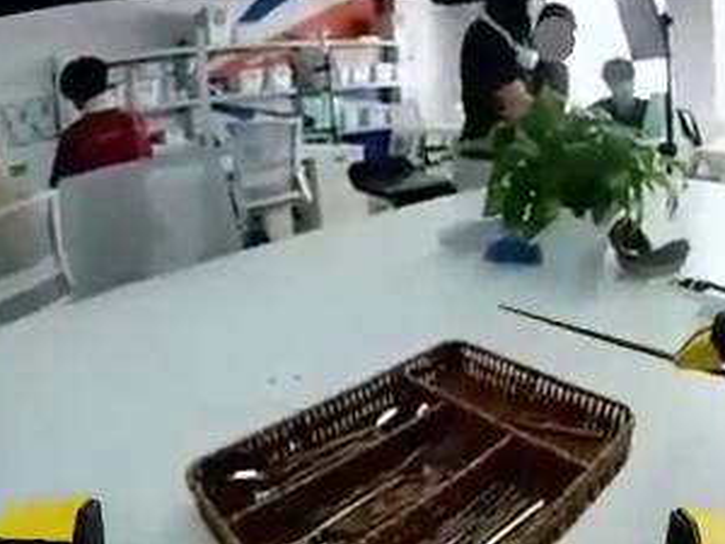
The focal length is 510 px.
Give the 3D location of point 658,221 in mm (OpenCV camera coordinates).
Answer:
(774, -130, 1171)

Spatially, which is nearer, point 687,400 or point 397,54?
point 687,400

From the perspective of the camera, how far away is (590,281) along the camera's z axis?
0.856 metres

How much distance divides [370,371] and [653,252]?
1.934ft

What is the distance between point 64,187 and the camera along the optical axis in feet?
3.601

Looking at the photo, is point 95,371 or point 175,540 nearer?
point 175,540

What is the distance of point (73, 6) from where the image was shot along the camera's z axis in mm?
3523

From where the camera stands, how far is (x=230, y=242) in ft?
4.379

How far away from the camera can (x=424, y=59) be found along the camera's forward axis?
5.330 meters

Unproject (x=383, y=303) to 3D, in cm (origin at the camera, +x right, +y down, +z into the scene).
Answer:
(3.4, 5.3, 84.9)

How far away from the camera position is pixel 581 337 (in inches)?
26.44

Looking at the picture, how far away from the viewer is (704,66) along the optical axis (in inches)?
149.48

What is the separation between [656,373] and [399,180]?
1712mm

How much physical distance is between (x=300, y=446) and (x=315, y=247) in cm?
72.3

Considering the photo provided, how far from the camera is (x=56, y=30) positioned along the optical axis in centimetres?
349.3

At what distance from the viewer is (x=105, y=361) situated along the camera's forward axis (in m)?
0.710

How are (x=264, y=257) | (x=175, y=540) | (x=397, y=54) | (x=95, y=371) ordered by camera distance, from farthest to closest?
(x=397, y=54)
(x=264, y=257)
(x=95, y=371)
(x=175, y=540)

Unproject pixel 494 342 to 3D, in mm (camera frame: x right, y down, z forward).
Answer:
(183, 98, 689)

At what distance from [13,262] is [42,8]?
3.193 meters

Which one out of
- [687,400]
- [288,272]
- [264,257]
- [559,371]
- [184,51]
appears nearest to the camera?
[687,400]

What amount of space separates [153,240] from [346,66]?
417.2 cm

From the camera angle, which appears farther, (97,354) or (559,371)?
(97,354)

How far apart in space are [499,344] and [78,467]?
558 mm
